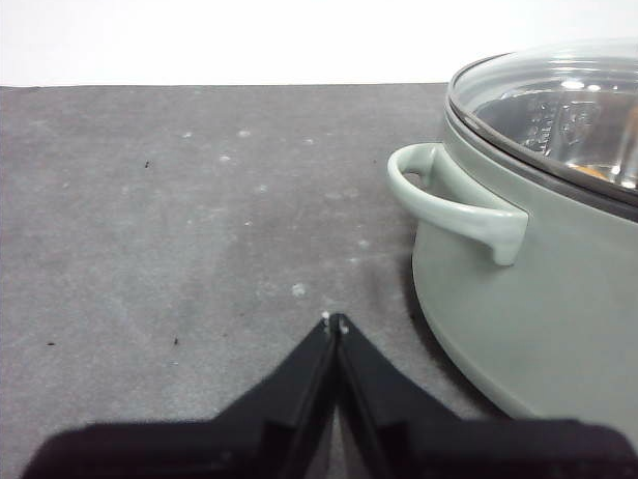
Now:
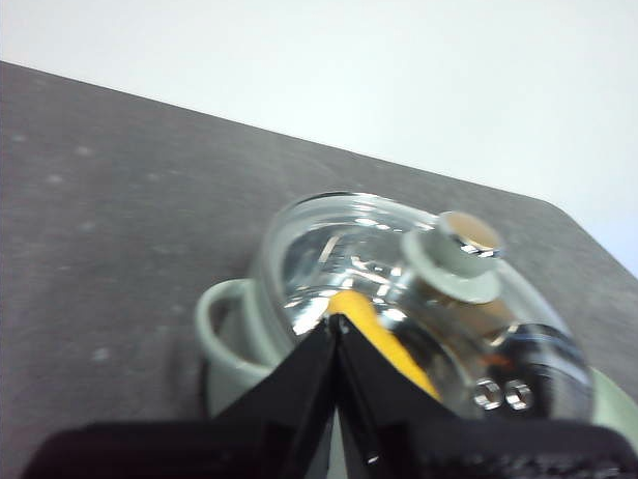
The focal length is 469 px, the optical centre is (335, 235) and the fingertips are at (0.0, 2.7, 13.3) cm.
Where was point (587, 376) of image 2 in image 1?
out of view
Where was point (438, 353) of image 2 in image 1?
out of view
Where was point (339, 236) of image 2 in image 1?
[540, 109]
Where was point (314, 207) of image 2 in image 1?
[494, 76]
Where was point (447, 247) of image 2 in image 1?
out of view
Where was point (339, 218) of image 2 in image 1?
[539, 84]
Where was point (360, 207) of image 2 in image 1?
[562, 70]
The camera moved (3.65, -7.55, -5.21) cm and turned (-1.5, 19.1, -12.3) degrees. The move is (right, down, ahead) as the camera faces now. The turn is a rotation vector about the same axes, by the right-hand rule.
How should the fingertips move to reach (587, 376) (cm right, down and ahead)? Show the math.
Same point in image 1: out of view, so can't triangulate
Depth by eye ≈ 31.8 cm
Right of the camera = (x - centre x) × depth / focal length = (587 - 335) × 31.8 / 469 = 17.1 cm
Down from the camera = (y - centre y) × depth / focal length = (376 - 235) × 31.8 / 469 = 9.6 cm
Offset = (right, down, depth) - fingertips = (17.1, 9.6, 31.8) - (0.0, 2.7, 13.3) = (17.1, 6.9, 18.5) cm
Between the fingers? no
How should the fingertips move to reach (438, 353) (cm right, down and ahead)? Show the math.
Same point in image 1: out of view, so can't triangulate
Depth by eye ≈ 37.1 cm
Right of the camera = (x - centre x) × depth / focal length = (438 - 335) × 37.1 / 469 = 8.1 cm
Down from the camera = (y - centre y) × depth / focal length = (353 - 235) × 37.1 / 469 = 9.3 cm
Offset = (right, down, depth) - fingertips = (8.1, 9.3, 37.1) - (0.0, 2.7, 13.3) = (8.1, 6.6, 23.8) cm
Between the fingers? no
